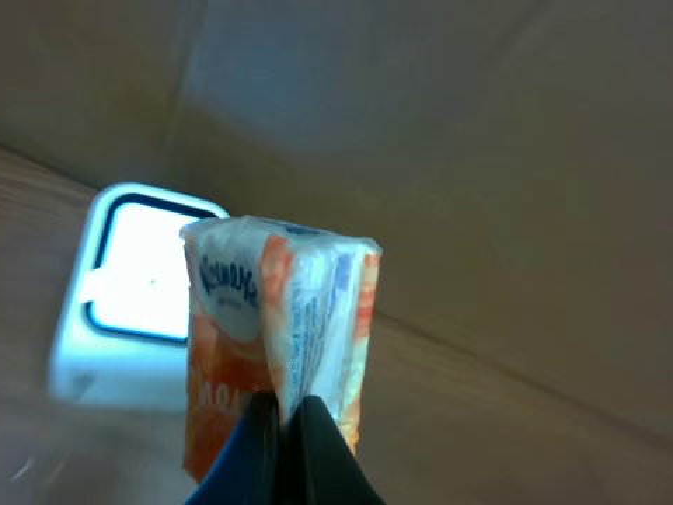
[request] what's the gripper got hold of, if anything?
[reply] an orange and white packet
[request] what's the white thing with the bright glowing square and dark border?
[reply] boxy device, probably a scanner
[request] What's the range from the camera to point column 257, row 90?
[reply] I'd estimate 26.9 cm.
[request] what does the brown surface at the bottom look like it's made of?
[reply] wood or wood-look laminate
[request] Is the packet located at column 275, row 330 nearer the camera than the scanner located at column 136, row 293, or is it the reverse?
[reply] That would be the packet.
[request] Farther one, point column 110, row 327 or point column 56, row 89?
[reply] That would be point column 56, row 89.
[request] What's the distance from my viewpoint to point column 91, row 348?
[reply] Depth: 23.6 cm.
